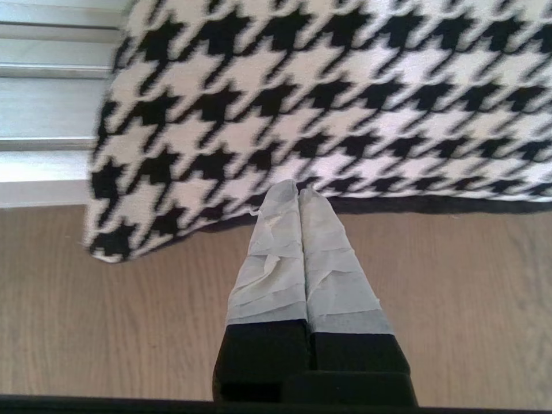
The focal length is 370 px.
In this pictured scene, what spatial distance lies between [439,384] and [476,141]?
28.2 cm

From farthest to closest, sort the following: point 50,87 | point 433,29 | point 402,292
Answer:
point 402,292
point 50,87
point 433,29

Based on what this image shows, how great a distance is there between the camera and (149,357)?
288 millimetres

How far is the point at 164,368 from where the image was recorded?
291 mm

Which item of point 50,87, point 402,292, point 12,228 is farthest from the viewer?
point 402,292

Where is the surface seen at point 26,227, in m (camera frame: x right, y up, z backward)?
(-0.185, -0.016, -0.266)

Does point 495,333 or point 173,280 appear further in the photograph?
point 495,333

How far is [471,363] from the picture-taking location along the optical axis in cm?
36.6

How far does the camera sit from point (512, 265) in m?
0.380

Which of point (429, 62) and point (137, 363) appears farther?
point (137, 363)

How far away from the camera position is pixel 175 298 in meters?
0.295

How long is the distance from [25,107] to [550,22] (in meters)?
0.253

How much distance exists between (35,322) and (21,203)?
0.295 feet

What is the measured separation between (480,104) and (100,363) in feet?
0.980

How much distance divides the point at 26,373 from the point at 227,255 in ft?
0.567

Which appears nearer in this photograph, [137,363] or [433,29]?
[433,29]

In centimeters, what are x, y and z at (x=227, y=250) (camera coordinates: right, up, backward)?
(-4.0, -3.6, -30.6)

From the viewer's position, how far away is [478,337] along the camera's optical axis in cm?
36.8

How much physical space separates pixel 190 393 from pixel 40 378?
4.42 inches

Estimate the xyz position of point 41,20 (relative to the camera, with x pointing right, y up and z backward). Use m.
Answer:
(-0.133, 0.106, -0.206)

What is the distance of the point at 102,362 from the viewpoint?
27.9cm

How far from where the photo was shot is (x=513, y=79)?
0.154 m

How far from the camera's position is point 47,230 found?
27.0 cm
